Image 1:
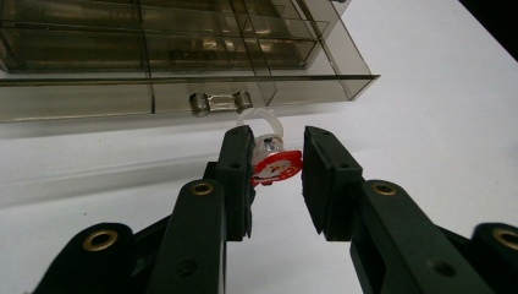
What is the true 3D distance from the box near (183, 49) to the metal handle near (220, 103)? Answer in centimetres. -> 7.5
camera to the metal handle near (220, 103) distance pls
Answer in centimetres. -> 14.9
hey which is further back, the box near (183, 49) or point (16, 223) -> box near (183, 49)
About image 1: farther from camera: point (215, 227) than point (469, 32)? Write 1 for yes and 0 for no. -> 0
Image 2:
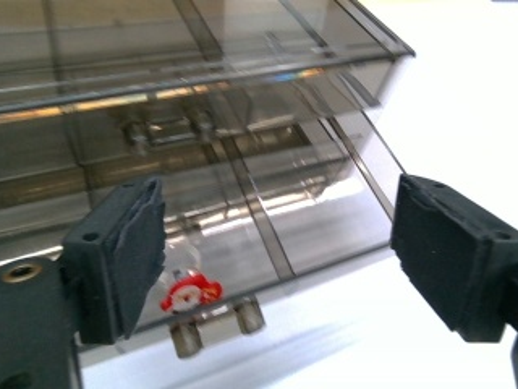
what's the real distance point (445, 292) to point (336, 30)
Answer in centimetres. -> 15.1
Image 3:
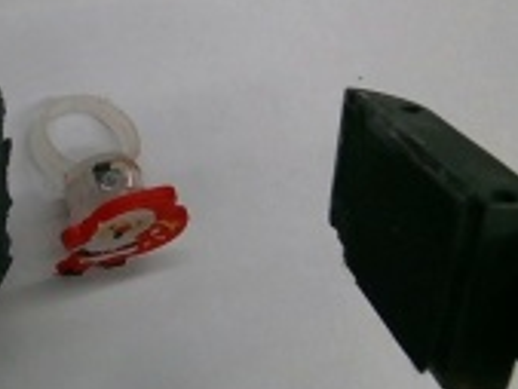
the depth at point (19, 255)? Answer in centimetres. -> 11.8
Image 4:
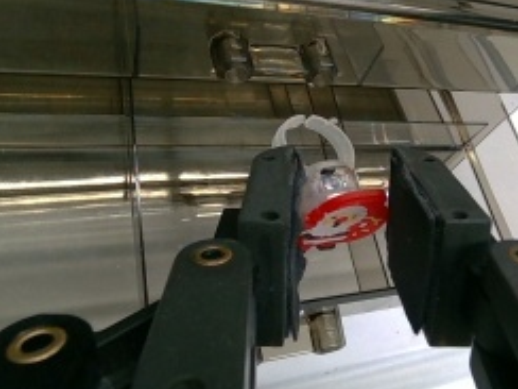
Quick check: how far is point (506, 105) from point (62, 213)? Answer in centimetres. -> 18.2
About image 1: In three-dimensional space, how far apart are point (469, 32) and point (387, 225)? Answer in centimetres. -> 56.5
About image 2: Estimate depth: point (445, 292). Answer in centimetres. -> 8.2
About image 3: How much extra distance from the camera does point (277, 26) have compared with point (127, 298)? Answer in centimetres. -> 3.7
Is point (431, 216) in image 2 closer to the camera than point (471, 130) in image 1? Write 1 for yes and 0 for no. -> 1
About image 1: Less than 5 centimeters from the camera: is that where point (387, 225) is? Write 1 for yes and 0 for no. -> 0
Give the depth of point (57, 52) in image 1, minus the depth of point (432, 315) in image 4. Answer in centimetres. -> 9.2
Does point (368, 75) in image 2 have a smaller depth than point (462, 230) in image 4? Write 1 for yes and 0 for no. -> 0
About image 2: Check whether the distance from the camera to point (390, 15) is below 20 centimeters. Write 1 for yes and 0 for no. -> 0
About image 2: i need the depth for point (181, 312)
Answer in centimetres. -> 13.0
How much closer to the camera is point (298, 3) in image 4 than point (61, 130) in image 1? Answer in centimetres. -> 4.5
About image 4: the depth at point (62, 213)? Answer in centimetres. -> 18.3
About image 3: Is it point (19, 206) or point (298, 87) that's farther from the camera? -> point (298, 87)
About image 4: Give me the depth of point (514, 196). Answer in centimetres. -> 17.6
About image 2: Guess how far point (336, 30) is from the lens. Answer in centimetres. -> 18.6
